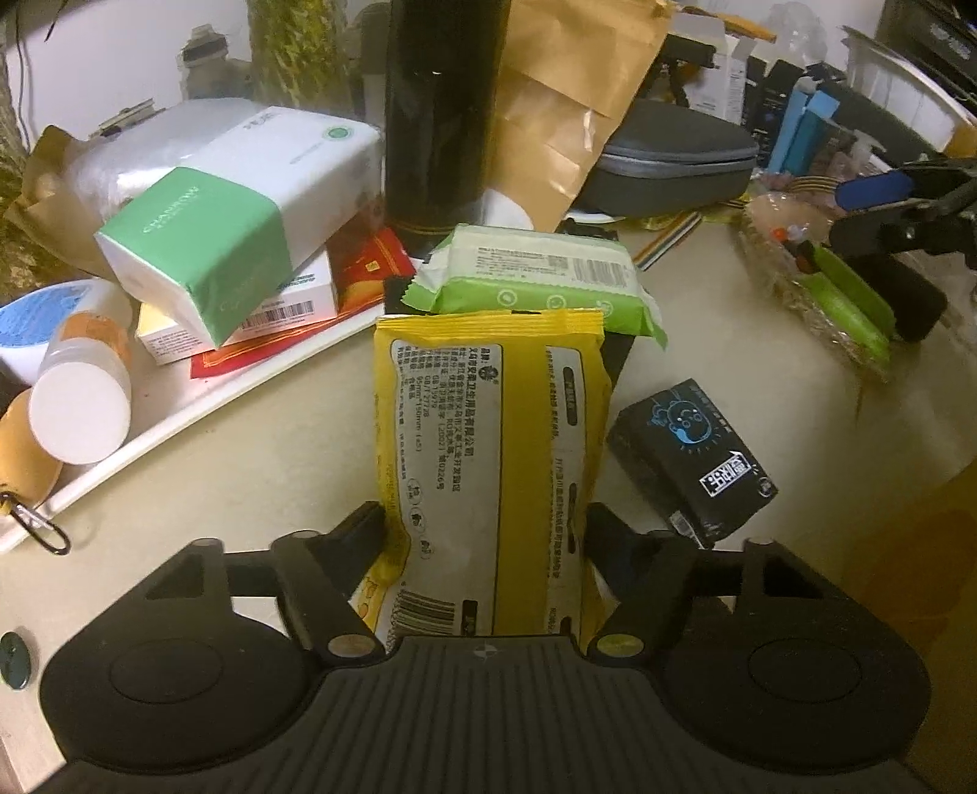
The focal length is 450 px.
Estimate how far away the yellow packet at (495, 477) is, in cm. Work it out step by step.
True size: about 6.6 cm
Edges: (378, 474), (594, 481)
Size in pixels = sqrt((594 - 378)^2 + (481 - 474)^2) = 216 px
Depth = focal length * true size / size in pixels = 450 * 6.6 / 216 = 13.8 cm
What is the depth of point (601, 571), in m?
0.118
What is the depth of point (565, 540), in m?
0.124
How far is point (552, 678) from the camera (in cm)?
5.4
